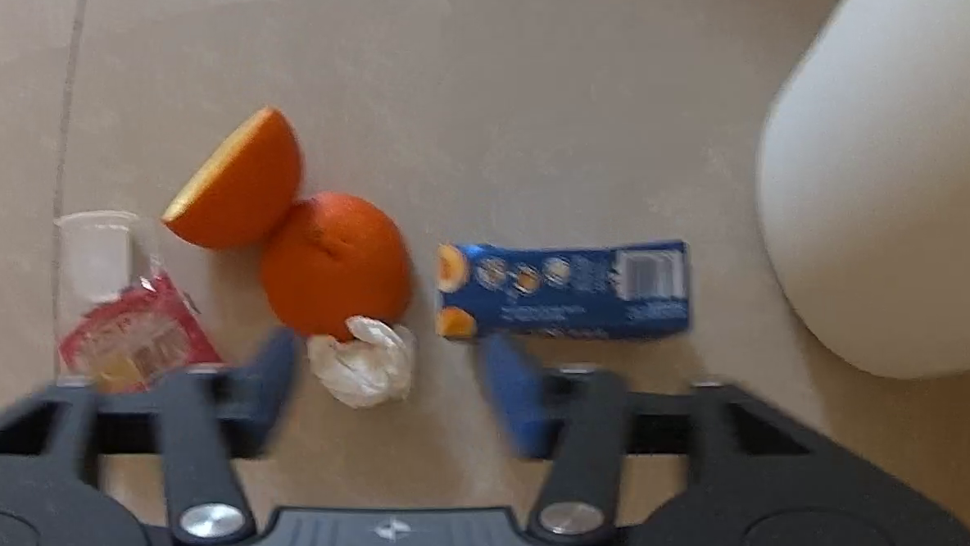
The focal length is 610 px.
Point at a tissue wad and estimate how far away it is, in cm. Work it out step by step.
Location: (363, 361)
Opposite edges: (358, 316), (367, 408)
Apparent span = √((367 - 358)² + (408 - 316)²) = 92 px
True span ≈ 4.0 cm
Depth = focal length · true span / apparent span = 610 · 4.0 / 92 = 26.5 cm
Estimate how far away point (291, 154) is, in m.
0.29
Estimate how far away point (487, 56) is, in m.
0.36
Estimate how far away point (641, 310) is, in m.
0.24
